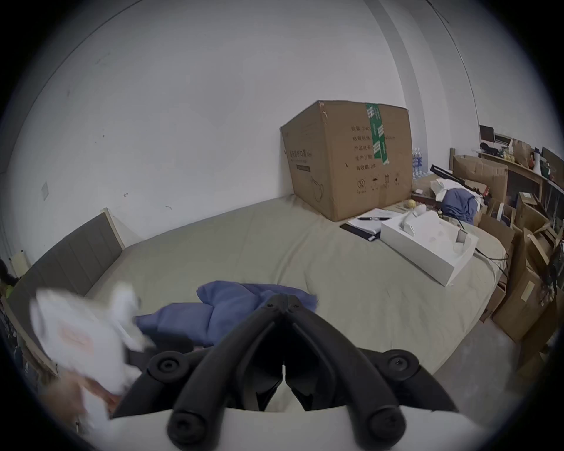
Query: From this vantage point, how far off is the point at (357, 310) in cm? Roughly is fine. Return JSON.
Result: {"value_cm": 30}
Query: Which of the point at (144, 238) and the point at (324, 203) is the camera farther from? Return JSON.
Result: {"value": "point at (144, 238)"}
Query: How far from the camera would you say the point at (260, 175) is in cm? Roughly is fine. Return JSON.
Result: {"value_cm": 113}
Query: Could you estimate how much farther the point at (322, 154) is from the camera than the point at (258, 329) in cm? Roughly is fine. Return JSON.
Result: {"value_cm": 54}
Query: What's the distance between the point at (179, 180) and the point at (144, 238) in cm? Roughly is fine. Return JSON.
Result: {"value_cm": 58}
